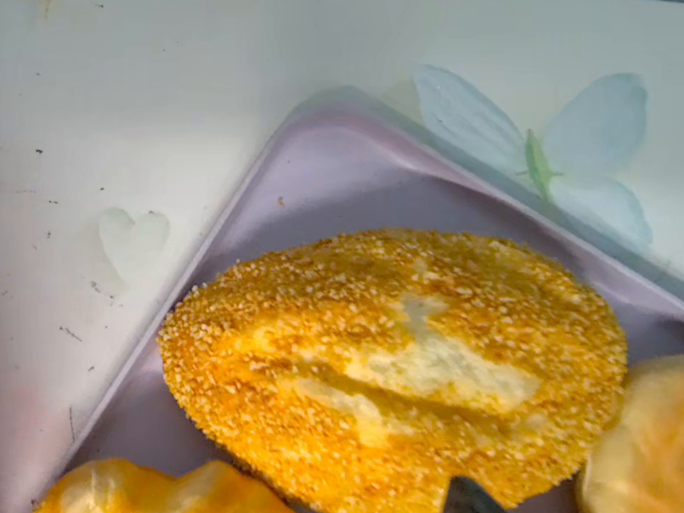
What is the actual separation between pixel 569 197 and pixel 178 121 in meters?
0.179

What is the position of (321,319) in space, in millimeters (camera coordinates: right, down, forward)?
(-9, 20, 203)

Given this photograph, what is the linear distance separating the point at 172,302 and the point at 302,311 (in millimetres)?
65

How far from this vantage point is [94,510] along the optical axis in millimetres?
192

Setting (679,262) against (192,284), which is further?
(679,262)

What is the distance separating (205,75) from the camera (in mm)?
267

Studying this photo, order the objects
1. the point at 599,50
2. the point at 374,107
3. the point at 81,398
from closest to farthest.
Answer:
the point at 81,398, the point at 374,107, the point at 599,50

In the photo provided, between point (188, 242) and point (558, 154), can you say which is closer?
point (188, 242)

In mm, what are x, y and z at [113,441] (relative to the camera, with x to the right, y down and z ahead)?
(-95, 72, 233)

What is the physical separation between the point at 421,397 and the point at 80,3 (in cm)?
23.2

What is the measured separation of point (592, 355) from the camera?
0.236m

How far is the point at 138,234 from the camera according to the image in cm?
25.0

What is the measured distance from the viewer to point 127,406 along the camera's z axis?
0.236 metres

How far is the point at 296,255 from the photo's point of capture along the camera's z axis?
228 mm

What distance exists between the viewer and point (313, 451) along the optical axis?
7.90 inches

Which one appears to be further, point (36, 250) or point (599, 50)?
point (599, 50)

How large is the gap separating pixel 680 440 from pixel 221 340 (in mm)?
166

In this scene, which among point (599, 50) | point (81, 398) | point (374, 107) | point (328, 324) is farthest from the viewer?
point (599, 50)

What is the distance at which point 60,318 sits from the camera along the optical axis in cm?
23.8

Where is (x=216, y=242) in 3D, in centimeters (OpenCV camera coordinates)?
(-5.6, -0.5, 25.1)

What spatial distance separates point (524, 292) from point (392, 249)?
1.81 inches

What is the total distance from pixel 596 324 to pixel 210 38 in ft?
0.639

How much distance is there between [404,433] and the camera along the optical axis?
197 millimetres
